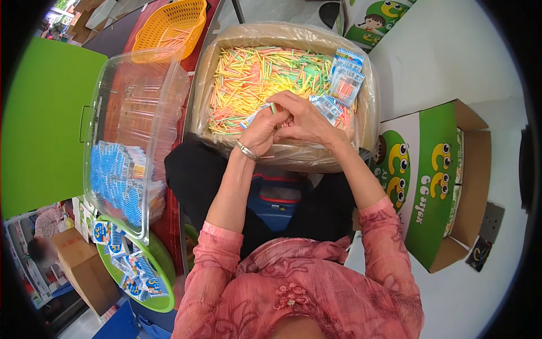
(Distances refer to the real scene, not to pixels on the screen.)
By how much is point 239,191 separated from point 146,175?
0.195 metres

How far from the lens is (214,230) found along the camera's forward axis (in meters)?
0.307

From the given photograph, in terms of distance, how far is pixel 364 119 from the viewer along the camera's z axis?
0.362 m

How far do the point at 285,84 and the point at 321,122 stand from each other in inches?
7.49

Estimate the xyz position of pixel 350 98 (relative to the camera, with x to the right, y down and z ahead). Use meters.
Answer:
(0.220, -0.185, 0.393)

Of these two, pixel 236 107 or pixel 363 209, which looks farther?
pixel 236 107

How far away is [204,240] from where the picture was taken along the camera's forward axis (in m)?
0.302

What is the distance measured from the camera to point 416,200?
0.256 metres

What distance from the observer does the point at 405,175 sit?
0.999 feet

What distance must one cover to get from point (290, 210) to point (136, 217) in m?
0.474

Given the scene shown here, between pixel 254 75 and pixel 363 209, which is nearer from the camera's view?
pixel 363 209

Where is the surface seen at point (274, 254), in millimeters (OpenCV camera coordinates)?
(19, 192, 363)

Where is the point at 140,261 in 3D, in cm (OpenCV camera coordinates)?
(-31.5, 23.0, 30.9)

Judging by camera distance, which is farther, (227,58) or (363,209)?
(227,58)

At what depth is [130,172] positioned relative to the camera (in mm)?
368

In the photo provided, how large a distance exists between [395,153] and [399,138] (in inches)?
1.50

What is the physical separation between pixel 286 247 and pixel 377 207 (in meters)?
0.219

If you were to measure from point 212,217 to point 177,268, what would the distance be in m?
0.352

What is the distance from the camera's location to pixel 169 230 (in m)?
0.448

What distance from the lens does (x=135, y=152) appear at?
1.308 feet

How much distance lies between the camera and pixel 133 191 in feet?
1.085
